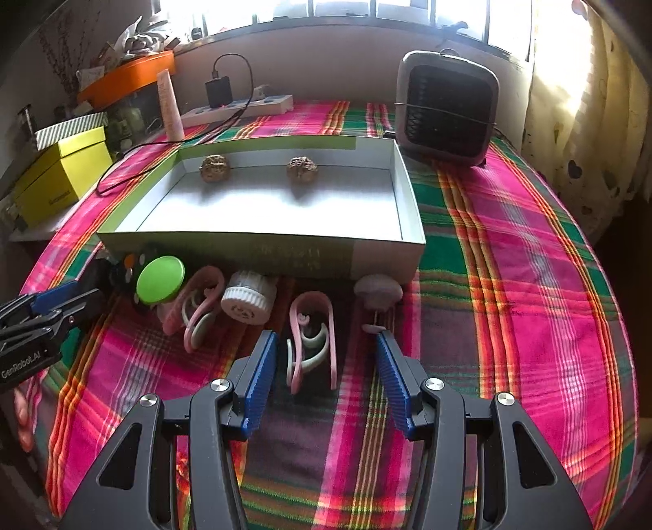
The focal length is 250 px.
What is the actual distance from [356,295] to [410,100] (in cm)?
22.4

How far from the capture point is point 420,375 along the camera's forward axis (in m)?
0.08

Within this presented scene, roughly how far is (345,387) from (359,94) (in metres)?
0.59

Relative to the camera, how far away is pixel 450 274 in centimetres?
15.1

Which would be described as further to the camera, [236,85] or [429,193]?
[236,85]

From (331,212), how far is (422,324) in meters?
0.11

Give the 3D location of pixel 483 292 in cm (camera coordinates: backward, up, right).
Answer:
(-14.1, -1.3, 10.5)

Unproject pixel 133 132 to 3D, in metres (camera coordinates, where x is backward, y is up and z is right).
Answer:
(-0.396, 0.337, -0.457)

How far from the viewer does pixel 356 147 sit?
0.21 metres

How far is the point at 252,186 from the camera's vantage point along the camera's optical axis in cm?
21.9

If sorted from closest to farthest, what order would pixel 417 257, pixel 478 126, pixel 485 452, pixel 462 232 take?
pixel 485 452
pixel 417 257
pixel 462 232
pixel 478 126

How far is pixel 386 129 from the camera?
0.33 m

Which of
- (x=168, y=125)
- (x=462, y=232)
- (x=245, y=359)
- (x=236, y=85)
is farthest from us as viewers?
(x=236, y=85)

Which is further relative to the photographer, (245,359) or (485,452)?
(245,359)

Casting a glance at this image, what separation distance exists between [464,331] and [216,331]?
0.466 feet

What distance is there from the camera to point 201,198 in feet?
0.70

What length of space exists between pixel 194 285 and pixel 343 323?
0.09m

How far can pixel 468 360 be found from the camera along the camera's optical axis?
0.11 m

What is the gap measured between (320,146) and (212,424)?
233 millimetres

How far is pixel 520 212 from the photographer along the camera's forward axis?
199mm

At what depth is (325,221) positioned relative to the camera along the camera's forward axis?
182mm

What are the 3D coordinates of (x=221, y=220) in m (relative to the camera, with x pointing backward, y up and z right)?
(-0.190, 0.043, -0.084)

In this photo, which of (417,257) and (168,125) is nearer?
(417,257)
